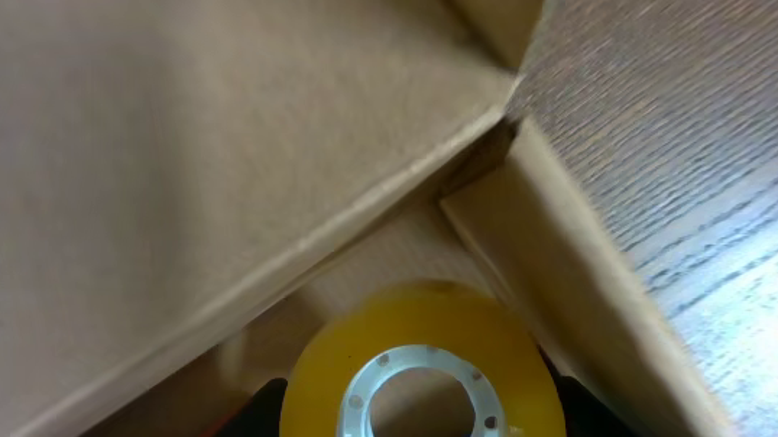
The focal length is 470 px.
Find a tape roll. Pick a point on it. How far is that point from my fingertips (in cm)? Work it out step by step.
Where the fingertips would meet: at (422, 401), depth ≈ 9.5 cm
Tape roll: at (428, 326), depth ≈ 8.1 cm
Ahead = object depth - fingertip depth = 8.1 - 9.5 = -1.4 cm
Right of the fingertips ≈ 0.1 cm
Down from the fingertips ≈ -1.8 cm
Straight-line distance = √(ahead² + right² + down²) = √((-1.4)² + 0.1² + (-1.8)²) = 2.3 cm
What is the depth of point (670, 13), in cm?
15.4
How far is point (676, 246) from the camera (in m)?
0.16
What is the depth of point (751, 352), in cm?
16.0
